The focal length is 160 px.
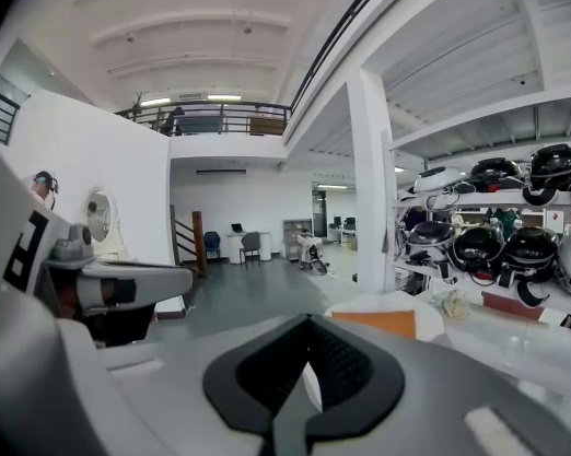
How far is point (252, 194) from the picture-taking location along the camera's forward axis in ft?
14.560

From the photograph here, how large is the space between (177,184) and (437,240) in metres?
5.015

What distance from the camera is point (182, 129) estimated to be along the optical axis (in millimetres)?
2958

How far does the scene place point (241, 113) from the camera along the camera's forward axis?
325.7 cm

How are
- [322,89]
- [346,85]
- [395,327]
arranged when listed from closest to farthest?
[395,327] < [346,85] < [322,89]

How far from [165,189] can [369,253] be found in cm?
209.3

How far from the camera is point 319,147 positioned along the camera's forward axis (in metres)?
3.314

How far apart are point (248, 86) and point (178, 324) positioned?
624.5 cm

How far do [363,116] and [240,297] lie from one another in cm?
255.3

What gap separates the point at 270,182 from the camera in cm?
456.5

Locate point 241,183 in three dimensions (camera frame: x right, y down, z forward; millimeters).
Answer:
(-1201, -1199, 4355)

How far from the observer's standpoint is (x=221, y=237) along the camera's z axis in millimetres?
4280

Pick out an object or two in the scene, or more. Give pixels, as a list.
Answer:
- staircase (184, 245)

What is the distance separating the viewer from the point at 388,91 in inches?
55.95

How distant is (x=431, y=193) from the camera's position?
72.6cm

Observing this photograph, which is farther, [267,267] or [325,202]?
[325,202]

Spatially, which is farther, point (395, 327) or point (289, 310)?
point (289, 310)

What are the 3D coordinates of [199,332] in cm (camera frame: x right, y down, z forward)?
(-90.1, 104.4, 143.7)
